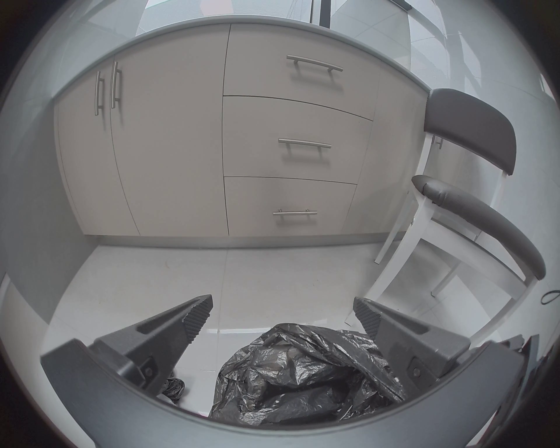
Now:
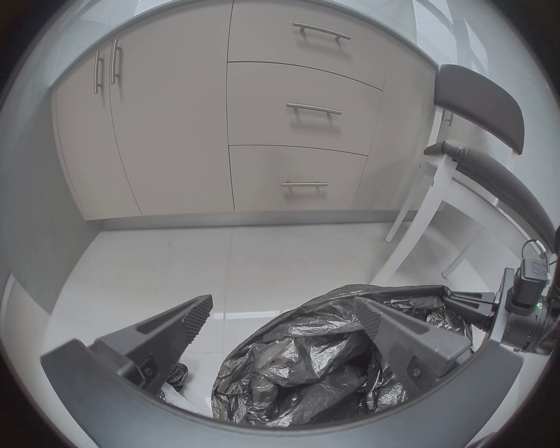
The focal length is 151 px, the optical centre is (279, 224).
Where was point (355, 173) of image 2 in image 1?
[344, 200]
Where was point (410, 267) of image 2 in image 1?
[398, 287]
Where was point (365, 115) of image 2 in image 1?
[354, 147]
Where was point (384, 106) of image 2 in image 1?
[374, 136]
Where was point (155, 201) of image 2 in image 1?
[153, 223]
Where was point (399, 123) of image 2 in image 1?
[388, 152]
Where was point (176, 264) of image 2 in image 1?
[172, 284]
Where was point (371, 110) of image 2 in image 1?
[361, 141]
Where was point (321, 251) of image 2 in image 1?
[311, 274]
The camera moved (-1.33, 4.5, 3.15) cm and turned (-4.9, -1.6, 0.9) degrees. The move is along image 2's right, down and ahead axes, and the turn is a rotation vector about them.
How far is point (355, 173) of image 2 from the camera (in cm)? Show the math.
In image 1: (344, 200)
Lens distortion: too large to triangulate
Depth ~ 48.5 cm
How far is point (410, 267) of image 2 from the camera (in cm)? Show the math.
In image 1: (398, 287)
Lens distortion: too large to triangulate
Depth ~ 49.0 cm
